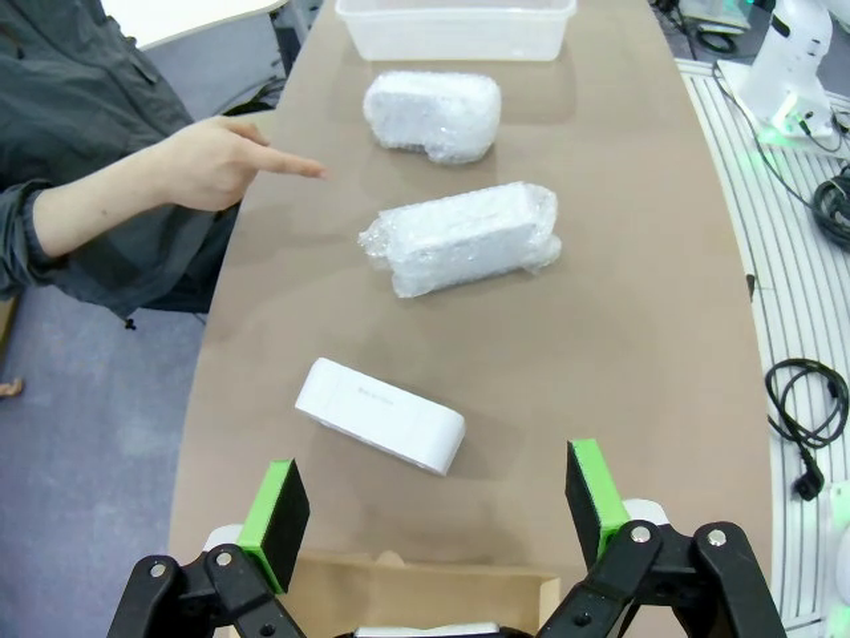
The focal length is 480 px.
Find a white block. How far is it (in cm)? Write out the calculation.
Position in the image: (396, 422)
Opposite edges: (306, 382), (457, 448)
Size in the image = sqrt((457 - 306)**2 + (448 - 382)**2) = 165 px
True size ~ 13.4 cm
Depth = focal length * true size / size in the image = 480 * 13.4 / 165 = 39.0 cm
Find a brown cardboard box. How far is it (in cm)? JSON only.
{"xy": [340, 594], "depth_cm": 38.0}
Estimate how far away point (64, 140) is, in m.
0.412
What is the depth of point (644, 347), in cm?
44.0
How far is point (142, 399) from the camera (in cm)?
152.3
